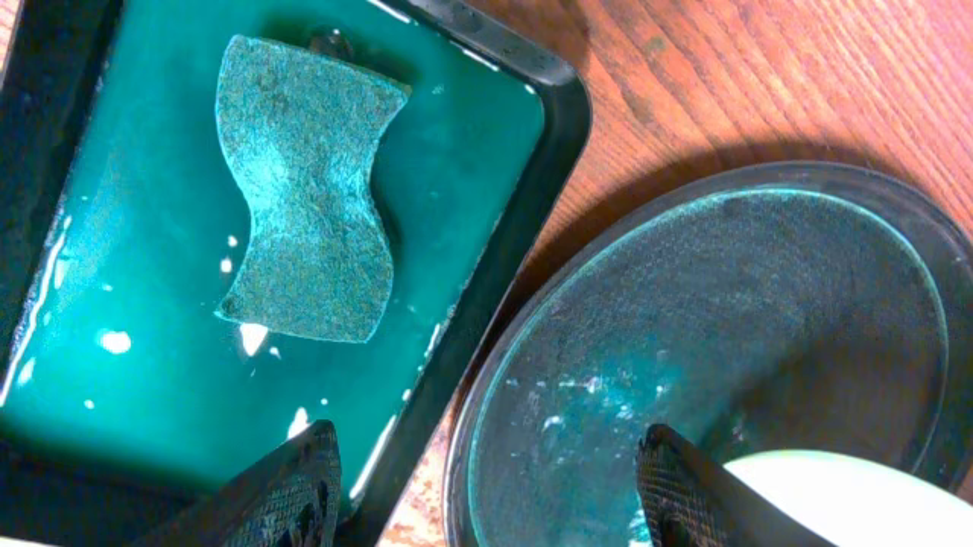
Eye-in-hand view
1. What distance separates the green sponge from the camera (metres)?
0.20 m
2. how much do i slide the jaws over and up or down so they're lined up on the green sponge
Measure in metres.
Left 0.07 m / up 0.02 m
